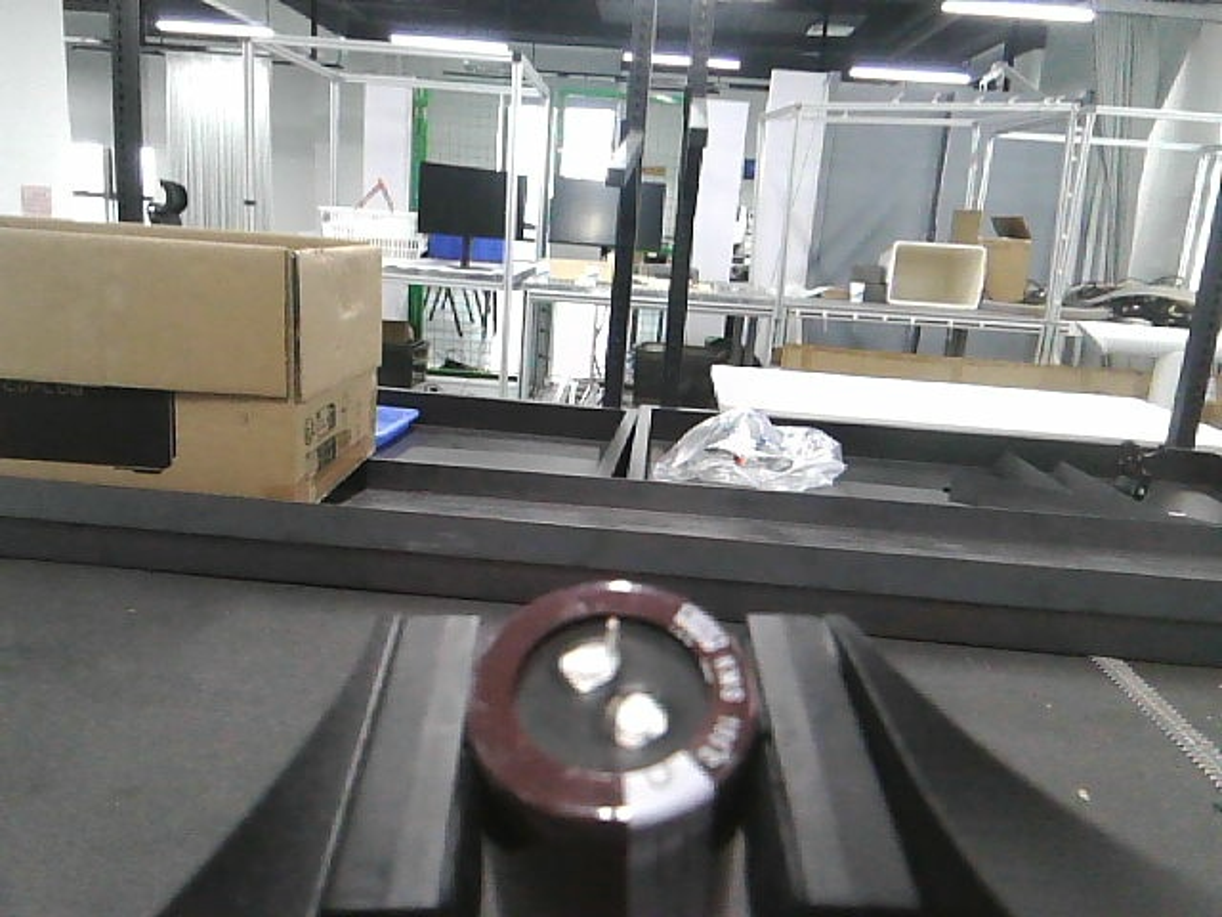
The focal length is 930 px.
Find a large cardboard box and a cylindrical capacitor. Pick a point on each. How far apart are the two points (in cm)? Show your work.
Large cardboard box: at (176, 358), depth ≈ 82.1 cm
Cylindrical capacitor: at (613, 715), depth ≈ 8.7 cm
Offset across the image ≈ 38.8 cm
Depth offset = 82.1 - 8.7 = 73.4 cm
Straight-line distance = sqrt(offset across the image^2 + depth offset^2) = sqrt(38.8^2 + 73.4^2) = 83.0 cm
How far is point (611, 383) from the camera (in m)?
1.84
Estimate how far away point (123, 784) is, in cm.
55.2
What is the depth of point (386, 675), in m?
0.10
